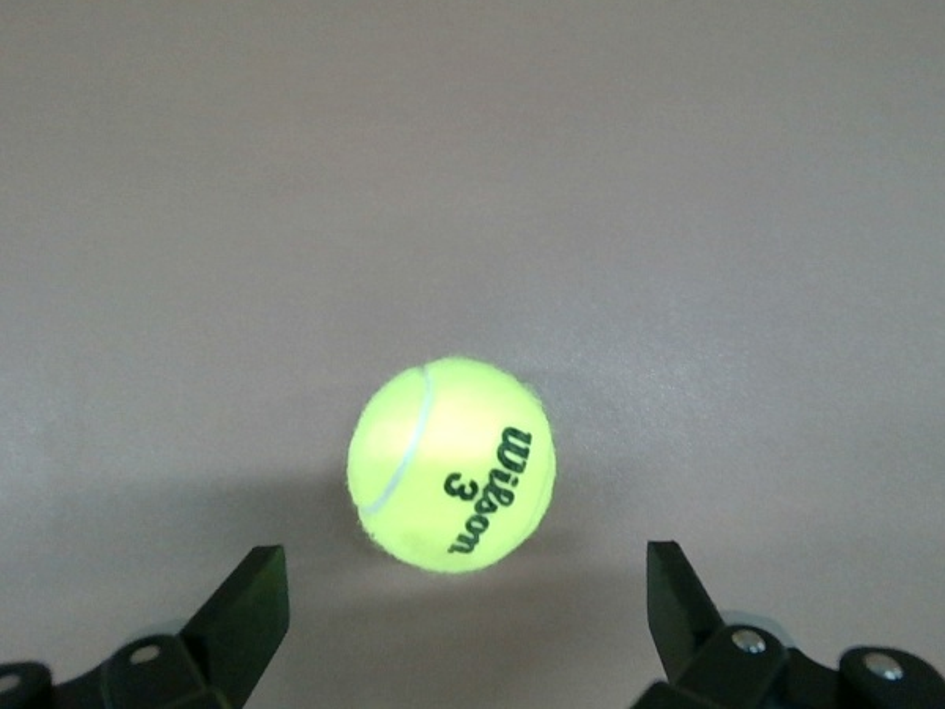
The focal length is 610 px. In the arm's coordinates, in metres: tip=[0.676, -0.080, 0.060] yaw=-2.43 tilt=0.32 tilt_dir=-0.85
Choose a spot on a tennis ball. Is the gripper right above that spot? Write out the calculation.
Tennis ball: pixel (449, 460)
Spot straight below the gripper: (470, 548)
Gap right in the image ≈ -0.005 m
Gap up in the image ≈ 0.024 m
Image right, in the arm's axes = (cos(yaw), sin(yaw)) = (cos(-2.43), sin(-2.43)) = (-0.757, -0.653)
Image up, in the arm's axes = (-sin(yaw), cos(yaw)) = (0.653, -0.757)
Move = gap right * image right + gap up * image up = -0.005 * (-0.757, -0.653) + 0.024 * (0.653, -0.757) = (0.019, -0.015) m
Target = tip + move = (0.676, -0.080) + (0.019, -0.015) = (0.695, -0.095) m
Distance to move = sqrt(0.019^2 + (-0.015)^2) = 0.024 m
Lined up (within 0.02 m)? 0.024 >= 0.02, so no
